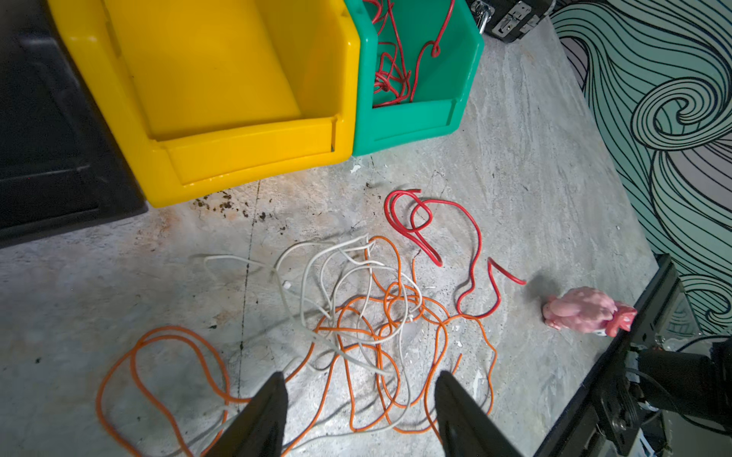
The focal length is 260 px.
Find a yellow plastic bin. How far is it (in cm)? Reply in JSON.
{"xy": [222, 83], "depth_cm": 17.9}
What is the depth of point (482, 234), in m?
0.270
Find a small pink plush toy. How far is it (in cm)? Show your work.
Position in the image: (585, 311)
Opposite edges: (586, 332), (592, 288)
Size in pixels = sqrt((592 - 586)^2 + (332 - 288)^2) = 44 px
True size ≈ 4.0 cm
Depth = focal length * true size / size in pixels = 260 * 4.0 / 44 = 23.6 cm
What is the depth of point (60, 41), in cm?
8.4
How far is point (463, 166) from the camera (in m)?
0.281
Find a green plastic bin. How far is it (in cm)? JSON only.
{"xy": [428, 118], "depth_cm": 21.3}
